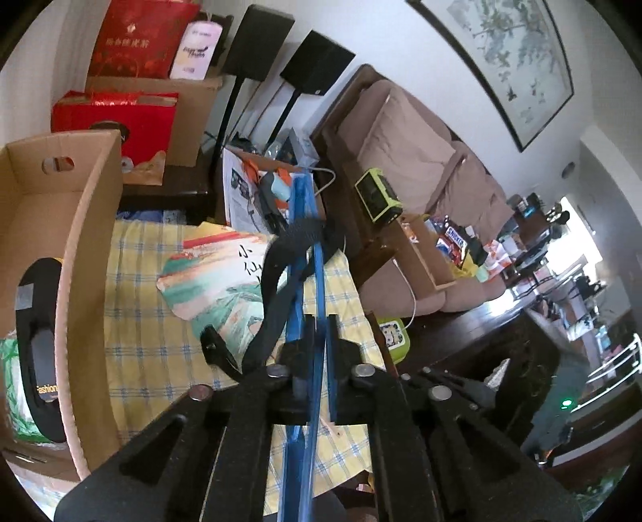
For this image, is the camera closer to the point at (433, 330) or not, when compared with the point at (455, 319)?

yes

Where along the depth axis is the point at (249, 245), counting from the camera, in centimeters? Don't use digits.

thirty-eight centimetres

Give me the direct distance from the point at (455, 319) to the point at (433, 330). In centimeters, please. Don't use digits.

forty centimetres

What distance separates the point at (249, 245) from the point at (498, 237), in centimeters? Don't use digits.

two hundred sixty-six centimetres

Is the distance from the camera to the point at (498, 237) smaller than the distance from the camera to the point at (380, 218)?

no

Which has the lower depth value, the point at (414, 139) or the point at (140, 107)?

the point at (140, 107)

Could you work out the distance between the point at (380, 218) and the point at (140, 107), in centimeters? Don't use digits.

sixty-five centimetres

